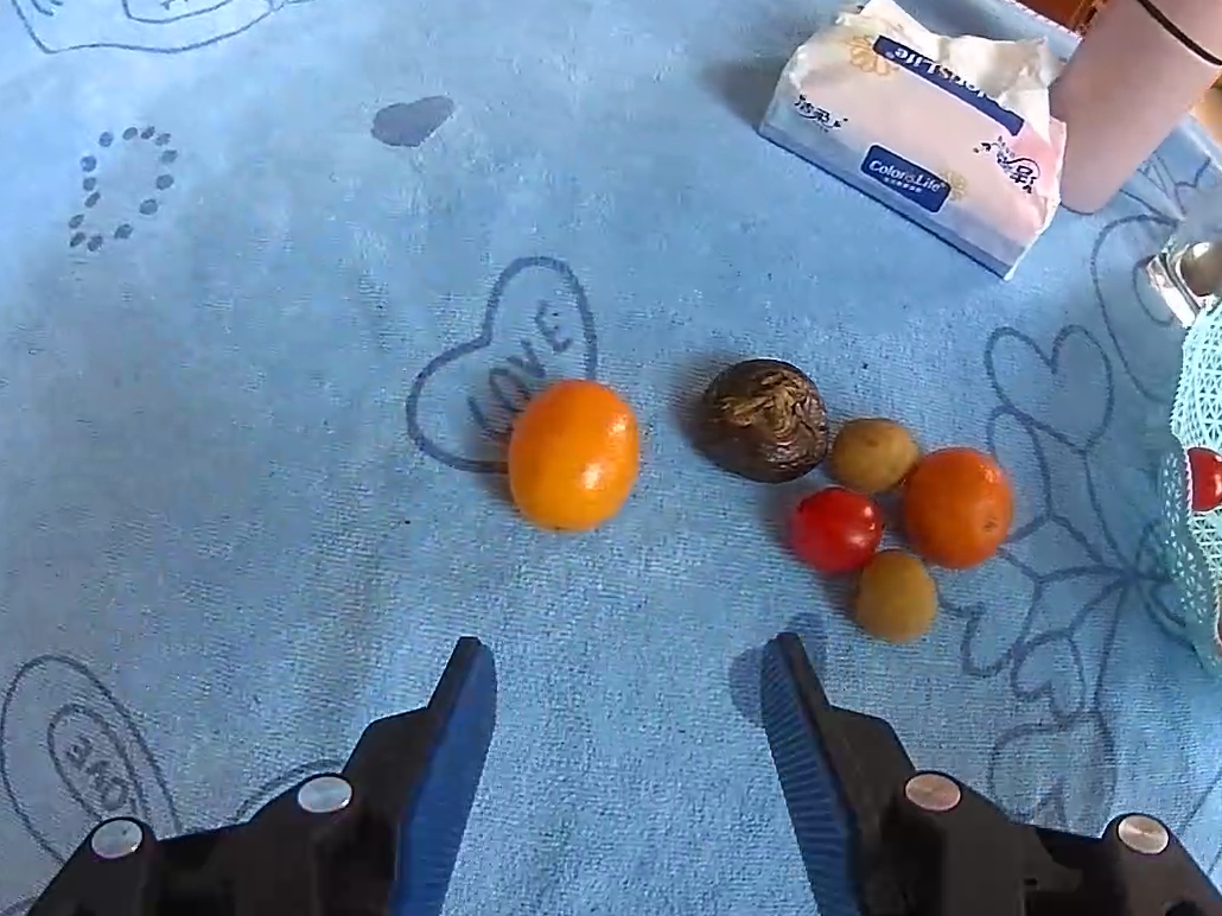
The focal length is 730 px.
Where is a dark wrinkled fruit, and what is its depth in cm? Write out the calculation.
Location: (762, 417)
Endpoints: (707, 385), (823, 457)
Size in the image = √((823 - 707)² + (457 - 385)²) = 137 px
Physical size ≈ 4.2 cm
Depth = focal length · physical size / size in the image = 730 · 4.2 / 137 = 22.4 cm
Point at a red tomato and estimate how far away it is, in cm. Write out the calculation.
Location: (834, 528)
Endpoints: (793, 508), (875, 552)
Size in the image = √((875 - 793)² + (552 - 508)²) = 93 px
Physical size ≈ 2.8 cm
Depth = focal length · physical size / size in the image = 730 · 2.8 / 93 = 22.0 cm
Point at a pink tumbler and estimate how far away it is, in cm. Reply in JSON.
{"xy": [1146, 71], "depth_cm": 23.4}
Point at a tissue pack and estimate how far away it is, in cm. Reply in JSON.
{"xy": [918, 128], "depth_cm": 25.3}
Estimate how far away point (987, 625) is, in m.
0.22
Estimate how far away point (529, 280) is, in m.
0.24
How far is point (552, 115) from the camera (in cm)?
27.4
